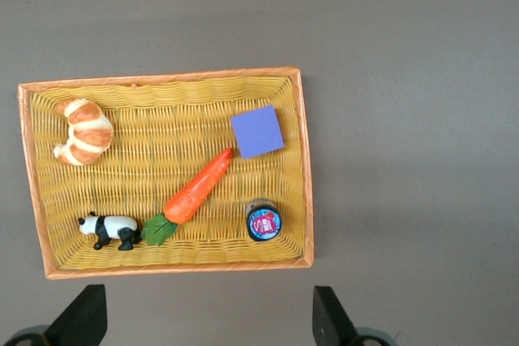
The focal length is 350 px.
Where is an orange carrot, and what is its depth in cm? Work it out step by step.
Position in the image: (183, 205)
Opposite edges: (169, 219), (232, 156)
Span in pixels = sqrt((232 - 169)^2 + (219 - 156)^2) = 89 px
Actual span ≈ 13.3 cm
Distance from the camera = focal length * actual span / span in pixels = 350 * 13.3 / 89 = 52.3 cm
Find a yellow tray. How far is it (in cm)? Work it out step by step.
Position in the image: (171, 119)
Opposite edges: (29, 183), (309, 165)
Span in pixels = sqrt((309 - 29)^2 + (183 - 165)^2) = 281 px
Actual span ≈ 39.8 cm
Distance from the camera = focal length * actual span / span in pixels = 350 * 39.8 / 281 = 49.6 cm
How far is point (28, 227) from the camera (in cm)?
56.8
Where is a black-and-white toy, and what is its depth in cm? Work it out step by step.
Position in the image: (111, 228)
Opposite edges: (79, 230), (139, 232)
Span in pixels = sqrt((139 - 79)^2 + (232 - 230)^2) = 60 px
Actual span ≈ 9.1 cm
Distance from the camera = focal length * actual span / span in pixels = 350 * 9.1 / 60 = 53.1 cm
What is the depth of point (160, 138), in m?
0.549
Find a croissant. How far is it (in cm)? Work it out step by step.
Position in the image: (90, 131)
Opposite edges: (82, 165), (85, 99)
Span in pixels = sqrt((85 - 82)^2 + (165 - 99)^2) = 66 px
Actual span ≈ 9.6 cm
Distance from the camera = focal length * actual span / span in pixels = 350 * 9.6 / 66 = 50.9 cm
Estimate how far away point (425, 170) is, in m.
0.552
